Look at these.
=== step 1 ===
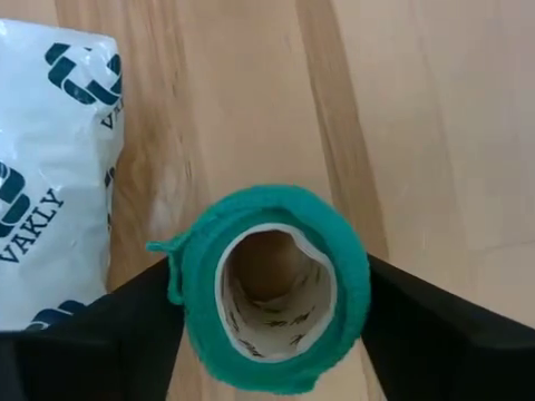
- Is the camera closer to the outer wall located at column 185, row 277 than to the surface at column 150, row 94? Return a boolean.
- True
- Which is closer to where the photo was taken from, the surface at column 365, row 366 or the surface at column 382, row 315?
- The surface at column 382, row 315
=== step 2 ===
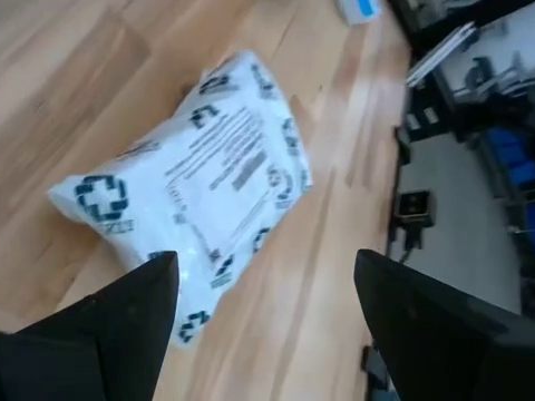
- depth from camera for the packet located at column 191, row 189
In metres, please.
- 0.195 m
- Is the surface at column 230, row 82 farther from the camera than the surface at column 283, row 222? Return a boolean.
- False
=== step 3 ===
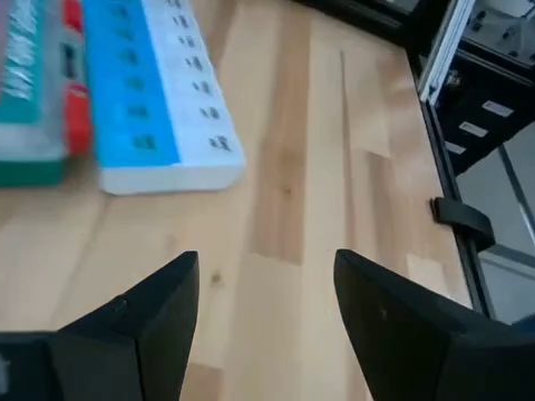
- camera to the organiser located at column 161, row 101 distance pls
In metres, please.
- 0.238 m
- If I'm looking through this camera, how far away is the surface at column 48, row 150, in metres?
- 0.181 m
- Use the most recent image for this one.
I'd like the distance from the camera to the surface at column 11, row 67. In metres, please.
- 0.185 m
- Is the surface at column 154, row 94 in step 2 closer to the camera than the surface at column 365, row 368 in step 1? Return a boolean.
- False
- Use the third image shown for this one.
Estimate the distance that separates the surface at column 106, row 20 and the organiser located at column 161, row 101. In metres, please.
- 0.085 m
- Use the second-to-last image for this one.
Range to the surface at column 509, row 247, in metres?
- 5.633 m
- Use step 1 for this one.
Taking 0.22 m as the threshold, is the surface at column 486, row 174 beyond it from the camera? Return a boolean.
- False
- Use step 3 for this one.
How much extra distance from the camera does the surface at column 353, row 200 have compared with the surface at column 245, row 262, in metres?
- 0.070 m
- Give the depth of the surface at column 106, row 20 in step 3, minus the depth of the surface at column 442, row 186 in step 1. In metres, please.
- 0.125 m
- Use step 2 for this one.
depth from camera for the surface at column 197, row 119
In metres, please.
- 0.205 m
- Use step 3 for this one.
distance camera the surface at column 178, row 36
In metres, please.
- 0.285 m
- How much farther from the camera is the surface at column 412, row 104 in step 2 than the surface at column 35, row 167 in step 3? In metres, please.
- 0.667 m
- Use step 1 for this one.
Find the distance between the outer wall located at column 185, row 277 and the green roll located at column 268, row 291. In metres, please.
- 0.054 m
